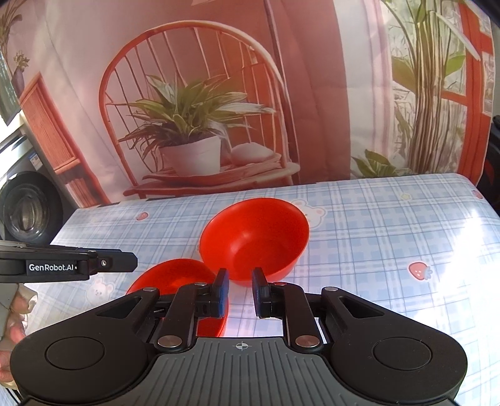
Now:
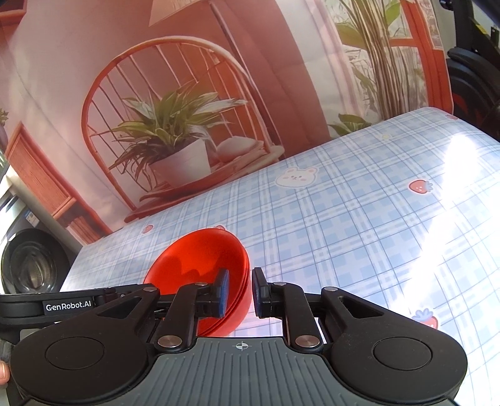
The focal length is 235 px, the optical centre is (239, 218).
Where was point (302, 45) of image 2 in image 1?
[350, 69]
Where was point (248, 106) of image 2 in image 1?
[275, 116]
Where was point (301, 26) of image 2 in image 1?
[355, 48]
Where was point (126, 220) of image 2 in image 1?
[125, 193]
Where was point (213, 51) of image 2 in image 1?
[254, 49]
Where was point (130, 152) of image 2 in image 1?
[143, 131]
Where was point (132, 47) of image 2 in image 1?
[168, 23]
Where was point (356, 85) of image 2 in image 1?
[392, 126]
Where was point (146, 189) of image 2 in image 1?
[151, 169]
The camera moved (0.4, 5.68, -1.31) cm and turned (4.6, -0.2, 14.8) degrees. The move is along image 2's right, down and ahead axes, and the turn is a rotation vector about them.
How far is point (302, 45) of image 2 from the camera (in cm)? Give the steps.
In image 1: (350, 69)
Lens distortion: too large to triangulate
Depth by eye: about 34.3 cm
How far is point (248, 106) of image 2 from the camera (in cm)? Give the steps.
In image 1: (275, 116)
Lens distortion: too large to triangulate
Depth by eye: about 43.4 cm
